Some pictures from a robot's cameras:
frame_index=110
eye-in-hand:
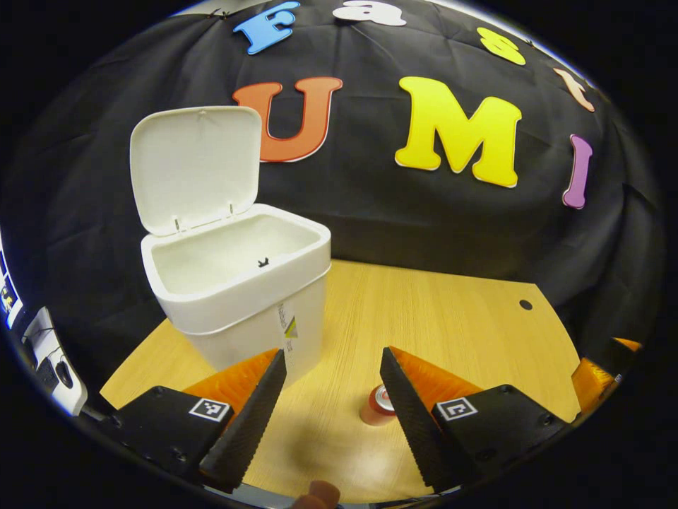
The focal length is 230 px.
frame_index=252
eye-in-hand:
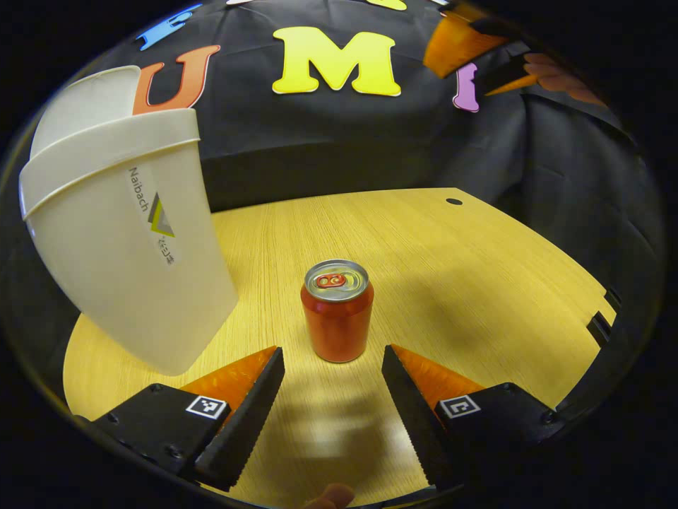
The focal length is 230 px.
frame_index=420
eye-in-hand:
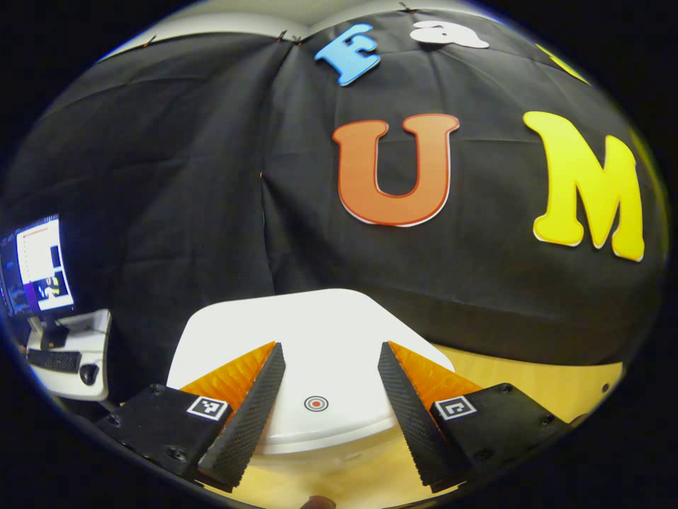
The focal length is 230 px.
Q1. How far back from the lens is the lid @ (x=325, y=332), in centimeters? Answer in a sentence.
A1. That's 18.1 cm.

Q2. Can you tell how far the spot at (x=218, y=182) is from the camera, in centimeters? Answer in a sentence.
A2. Its depth is about 60.1 cm.

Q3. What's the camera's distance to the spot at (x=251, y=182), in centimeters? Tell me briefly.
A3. 65.8 cm from the camera.

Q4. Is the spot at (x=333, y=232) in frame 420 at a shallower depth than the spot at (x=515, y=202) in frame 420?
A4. No.

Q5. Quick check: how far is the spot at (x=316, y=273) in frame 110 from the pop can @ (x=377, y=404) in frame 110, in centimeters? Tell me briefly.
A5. approx 19.3 cm

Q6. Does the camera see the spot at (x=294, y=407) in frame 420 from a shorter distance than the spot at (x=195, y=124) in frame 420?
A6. Yes.

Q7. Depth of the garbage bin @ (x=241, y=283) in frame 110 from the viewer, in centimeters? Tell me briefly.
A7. Estimated at 16.6 cm.

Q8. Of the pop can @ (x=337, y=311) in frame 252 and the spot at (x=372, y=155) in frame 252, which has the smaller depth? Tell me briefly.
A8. Should be the pop can @ (x=337, y=311) in frame 252.

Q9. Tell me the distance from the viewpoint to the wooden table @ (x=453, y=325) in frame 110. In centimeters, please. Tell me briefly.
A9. Maybe 44.4 cm.

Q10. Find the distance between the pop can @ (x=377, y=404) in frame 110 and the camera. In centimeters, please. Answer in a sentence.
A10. It's roughly 21.0 cm from the lens.

